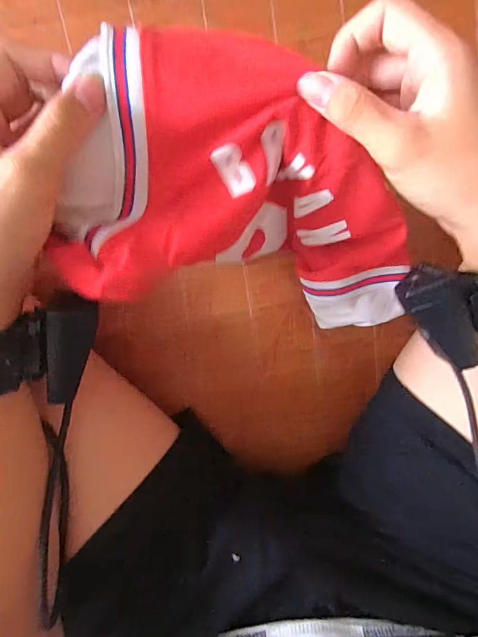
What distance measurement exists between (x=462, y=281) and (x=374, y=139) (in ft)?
0.319

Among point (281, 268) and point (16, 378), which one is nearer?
point (16, 378)

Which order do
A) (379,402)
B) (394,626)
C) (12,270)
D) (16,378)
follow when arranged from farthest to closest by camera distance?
1. (379,402)
2. (394,626)
3. (16,378)
4. (12,270)

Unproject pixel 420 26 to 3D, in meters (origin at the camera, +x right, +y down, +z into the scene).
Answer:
(0.090, -0.146, 0.190)

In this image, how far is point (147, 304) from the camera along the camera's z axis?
14.32 inches

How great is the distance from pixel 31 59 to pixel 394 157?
0.641 ft

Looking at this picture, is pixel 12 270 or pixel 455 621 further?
pixel 455 621

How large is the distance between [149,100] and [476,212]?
185 millimetres

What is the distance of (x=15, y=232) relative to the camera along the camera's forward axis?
19.0 cm

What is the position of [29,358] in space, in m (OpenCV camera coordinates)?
(-0.124, 0.024, 0.226)

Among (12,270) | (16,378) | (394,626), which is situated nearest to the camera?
(12,270)

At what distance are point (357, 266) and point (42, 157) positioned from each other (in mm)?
238

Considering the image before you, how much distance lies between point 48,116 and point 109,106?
35 mm

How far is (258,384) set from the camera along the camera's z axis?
390 mm

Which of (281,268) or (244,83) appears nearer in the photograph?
(244,83)

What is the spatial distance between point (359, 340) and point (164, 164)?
0.831 feet

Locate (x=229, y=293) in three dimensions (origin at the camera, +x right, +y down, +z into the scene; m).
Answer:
(-0.009, -0.024, 0.366)

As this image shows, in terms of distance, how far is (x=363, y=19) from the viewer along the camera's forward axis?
20.7 centimetres

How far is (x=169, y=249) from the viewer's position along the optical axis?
0.221m

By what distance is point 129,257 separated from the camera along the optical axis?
0.693 ft

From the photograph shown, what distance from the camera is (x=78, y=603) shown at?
0.300m

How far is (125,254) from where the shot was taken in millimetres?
210

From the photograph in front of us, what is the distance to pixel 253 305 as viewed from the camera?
0.368 metres
